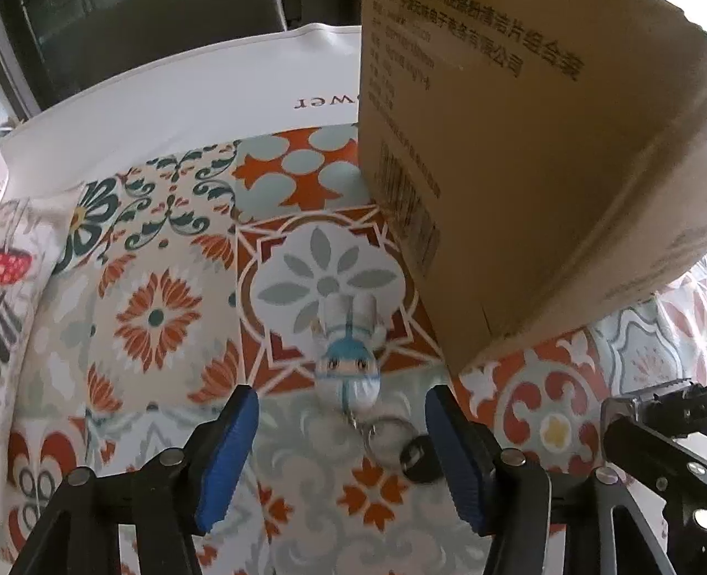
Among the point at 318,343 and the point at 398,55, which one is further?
the point at 318,343

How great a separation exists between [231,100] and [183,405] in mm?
267

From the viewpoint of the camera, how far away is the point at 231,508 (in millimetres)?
114

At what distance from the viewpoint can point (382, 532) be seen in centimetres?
11.2

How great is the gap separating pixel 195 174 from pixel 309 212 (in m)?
0.10

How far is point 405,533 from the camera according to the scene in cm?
11.2

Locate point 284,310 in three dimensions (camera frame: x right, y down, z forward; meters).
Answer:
(-0.033, 0.011, 0.162)

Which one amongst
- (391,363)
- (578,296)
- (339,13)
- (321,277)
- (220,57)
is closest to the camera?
(578,296)

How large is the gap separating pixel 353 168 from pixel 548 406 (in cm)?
18.3

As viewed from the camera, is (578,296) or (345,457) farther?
(345,457)

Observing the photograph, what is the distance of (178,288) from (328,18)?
4.999 ft

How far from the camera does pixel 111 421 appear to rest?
0.13 m

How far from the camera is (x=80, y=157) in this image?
237mm

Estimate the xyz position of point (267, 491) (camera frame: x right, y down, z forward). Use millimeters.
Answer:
(-35, 84, 119)

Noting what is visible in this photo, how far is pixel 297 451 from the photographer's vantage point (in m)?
0.13

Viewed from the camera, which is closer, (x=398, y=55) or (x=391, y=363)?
(x=398, y=55)

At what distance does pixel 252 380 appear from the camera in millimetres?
144

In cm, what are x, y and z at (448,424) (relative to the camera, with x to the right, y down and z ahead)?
(2.9, 4.1, 9.4)

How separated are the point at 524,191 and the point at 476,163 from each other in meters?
0.02

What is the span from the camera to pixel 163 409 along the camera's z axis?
0.13 metres

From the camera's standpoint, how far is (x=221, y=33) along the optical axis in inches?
15.18

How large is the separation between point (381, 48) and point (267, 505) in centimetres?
19.7

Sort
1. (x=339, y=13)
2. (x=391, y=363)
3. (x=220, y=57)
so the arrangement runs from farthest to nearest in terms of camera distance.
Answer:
1. (x=339, y=13)
2. (x=220, y=57)
3. (x=391, y=363)
